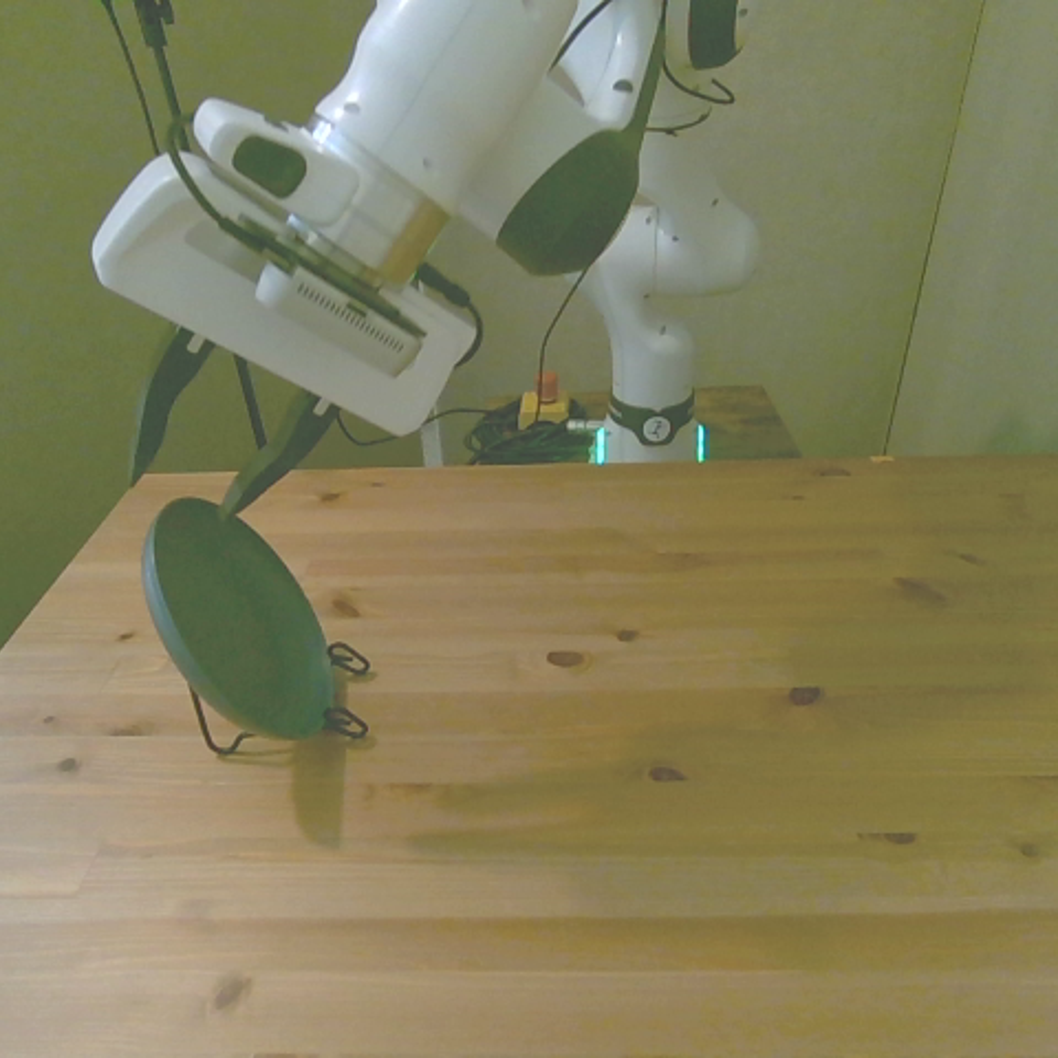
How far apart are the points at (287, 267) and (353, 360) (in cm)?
6.1
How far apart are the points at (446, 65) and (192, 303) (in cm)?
16.9
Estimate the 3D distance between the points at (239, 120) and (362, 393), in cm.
15.4
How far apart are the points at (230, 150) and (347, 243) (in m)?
0.065
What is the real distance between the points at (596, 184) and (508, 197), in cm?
5.2
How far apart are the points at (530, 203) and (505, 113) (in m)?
0.073
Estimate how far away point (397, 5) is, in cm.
40.2
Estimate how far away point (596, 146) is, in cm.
49.5
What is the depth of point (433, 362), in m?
0.505
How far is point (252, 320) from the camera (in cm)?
45.0
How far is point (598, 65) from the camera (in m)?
0.618
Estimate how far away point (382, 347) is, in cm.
48.7
